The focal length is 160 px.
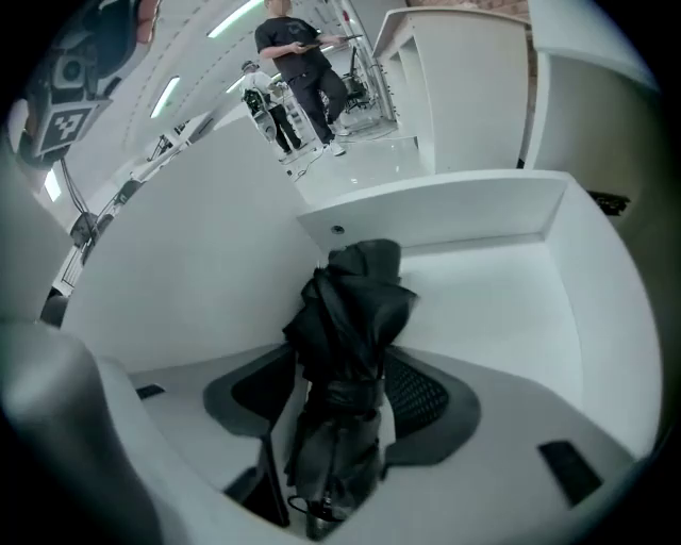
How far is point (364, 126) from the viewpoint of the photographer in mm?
1538

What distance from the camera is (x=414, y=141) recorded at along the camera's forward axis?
964 millimetres

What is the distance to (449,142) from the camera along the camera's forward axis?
1.572 feet

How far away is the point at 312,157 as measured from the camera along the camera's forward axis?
4.959ft

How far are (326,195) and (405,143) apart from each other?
0.761 m

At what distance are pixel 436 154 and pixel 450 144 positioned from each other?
75 millimetres

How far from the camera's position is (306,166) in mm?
1398

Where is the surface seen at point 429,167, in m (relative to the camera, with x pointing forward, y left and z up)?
(0.698, -0.458, 0.524)

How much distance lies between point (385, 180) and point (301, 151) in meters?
1.654

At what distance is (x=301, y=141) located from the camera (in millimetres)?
2177

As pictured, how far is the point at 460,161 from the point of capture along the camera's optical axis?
53.4cm

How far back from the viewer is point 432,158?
0.592m

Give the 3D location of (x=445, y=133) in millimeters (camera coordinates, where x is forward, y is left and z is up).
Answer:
(454, -408, 530)
